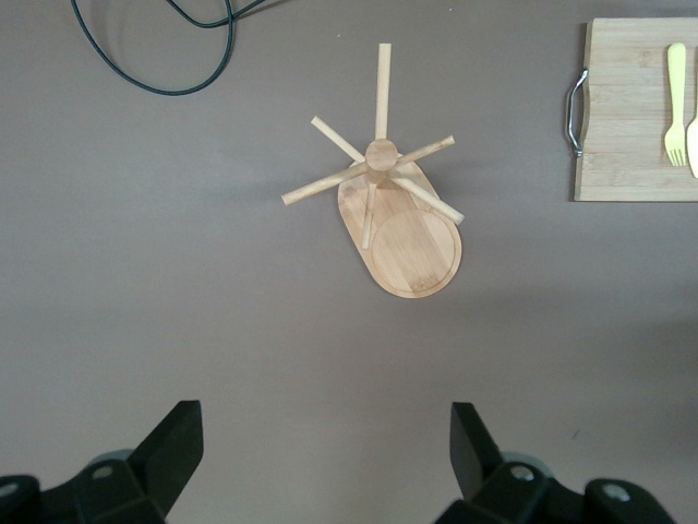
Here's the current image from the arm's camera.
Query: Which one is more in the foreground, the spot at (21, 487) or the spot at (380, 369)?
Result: spot at (21, 487)
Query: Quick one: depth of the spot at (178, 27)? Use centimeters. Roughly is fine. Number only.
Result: 58
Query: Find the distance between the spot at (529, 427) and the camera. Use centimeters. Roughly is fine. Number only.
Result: 65
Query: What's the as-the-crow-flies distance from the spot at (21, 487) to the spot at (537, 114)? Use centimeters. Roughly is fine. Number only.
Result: 65
